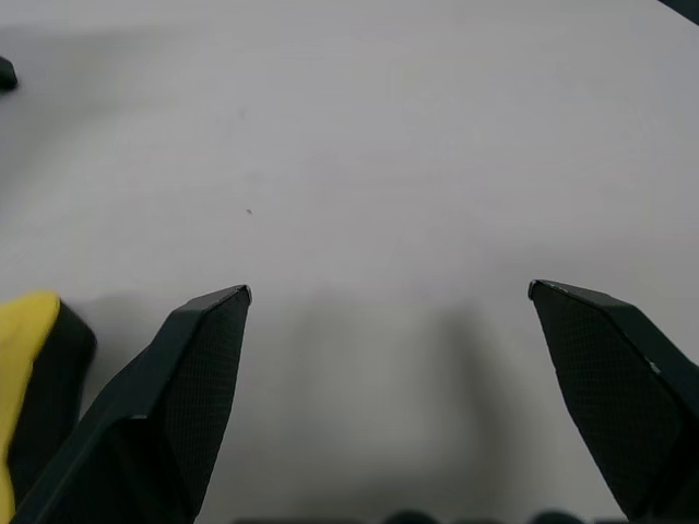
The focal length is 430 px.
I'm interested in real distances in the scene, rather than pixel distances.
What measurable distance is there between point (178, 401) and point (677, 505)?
0.07m

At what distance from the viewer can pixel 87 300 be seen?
5.25 inches

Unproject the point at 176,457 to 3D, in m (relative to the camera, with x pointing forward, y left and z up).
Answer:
(0.062, 0.024, -0.029)

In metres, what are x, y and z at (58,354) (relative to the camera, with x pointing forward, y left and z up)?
(0.110, 0.074, -0.024)

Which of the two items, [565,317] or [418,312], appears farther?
[418,312]

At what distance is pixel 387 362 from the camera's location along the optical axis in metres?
0.12

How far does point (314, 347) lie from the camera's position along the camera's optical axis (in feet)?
0.40

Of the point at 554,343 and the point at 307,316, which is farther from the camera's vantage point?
the point at 307,316

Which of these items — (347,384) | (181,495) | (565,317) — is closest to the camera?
(181,495)

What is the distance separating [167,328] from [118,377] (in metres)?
0.01

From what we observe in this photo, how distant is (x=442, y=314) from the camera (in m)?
0.13

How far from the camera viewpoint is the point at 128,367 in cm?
6.6

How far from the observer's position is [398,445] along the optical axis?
0.11m

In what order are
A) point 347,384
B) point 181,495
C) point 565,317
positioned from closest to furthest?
point 181,495 < point 565,317 < point 347,384

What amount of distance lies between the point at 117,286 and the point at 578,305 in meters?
0.13

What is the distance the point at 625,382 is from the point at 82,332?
129 mm

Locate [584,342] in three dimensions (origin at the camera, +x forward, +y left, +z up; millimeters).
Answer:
(80, -45, -15)

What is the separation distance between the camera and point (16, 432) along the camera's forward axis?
0.304 ft

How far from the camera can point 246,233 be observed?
0.494 feet

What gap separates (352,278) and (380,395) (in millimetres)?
39

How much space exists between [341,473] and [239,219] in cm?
9.2

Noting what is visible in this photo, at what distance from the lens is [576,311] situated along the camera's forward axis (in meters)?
0.08

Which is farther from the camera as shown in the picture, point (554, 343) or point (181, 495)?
point (554, 343)
